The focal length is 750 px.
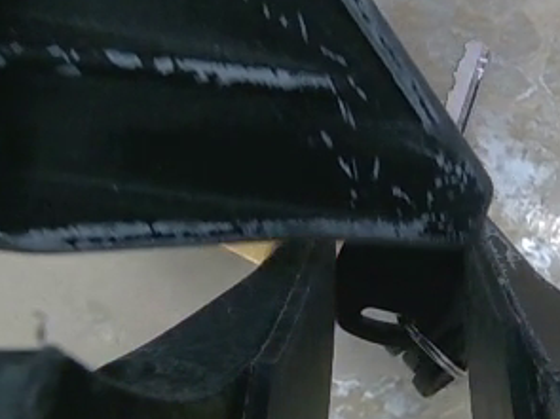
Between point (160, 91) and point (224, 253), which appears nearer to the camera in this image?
point (160, 91)

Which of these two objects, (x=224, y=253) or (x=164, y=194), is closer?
(x=164, y=194)

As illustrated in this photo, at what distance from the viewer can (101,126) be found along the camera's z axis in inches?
3.87

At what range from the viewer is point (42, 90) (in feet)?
0.31

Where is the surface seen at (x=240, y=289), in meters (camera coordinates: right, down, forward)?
(-0.005, 0.011, 0.106)

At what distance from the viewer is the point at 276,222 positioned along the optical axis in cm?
11.1

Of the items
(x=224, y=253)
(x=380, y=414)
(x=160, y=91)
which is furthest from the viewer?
(x=224, y=253)

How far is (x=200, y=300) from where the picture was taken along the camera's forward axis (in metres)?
0.26

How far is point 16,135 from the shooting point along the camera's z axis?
9.5 centimetres

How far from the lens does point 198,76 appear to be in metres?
0.10

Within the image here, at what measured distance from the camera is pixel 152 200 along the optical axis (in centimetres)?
10.3

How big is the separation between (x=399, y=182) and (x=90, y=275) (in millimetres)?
178

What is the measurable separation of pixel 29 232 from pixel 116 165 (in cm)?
1.3

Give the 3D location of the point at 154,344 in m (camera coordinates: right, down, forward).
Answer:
(-0.014, 0.015, 0.090)

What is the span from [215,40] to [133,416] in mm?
63

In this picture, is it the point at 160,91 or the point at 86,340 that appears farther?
the point at 86,340

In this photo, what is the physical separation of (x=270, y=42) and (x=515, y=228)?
0.483 ft

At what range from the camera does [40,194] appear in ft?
0.32

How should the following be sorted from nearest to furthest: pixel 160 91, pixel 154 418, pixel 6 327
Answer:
pixel 154 418 → pixel 160 91 → pixel 6 327

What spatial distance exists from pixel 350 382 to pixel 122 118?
0.16 m

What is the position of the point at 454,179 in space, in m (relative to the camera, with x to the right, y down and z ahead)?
(0.028, -0.005, 0.116)

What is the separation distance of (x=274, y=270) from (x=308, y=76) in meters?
0.03

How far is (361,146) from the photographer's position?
110 millimetres
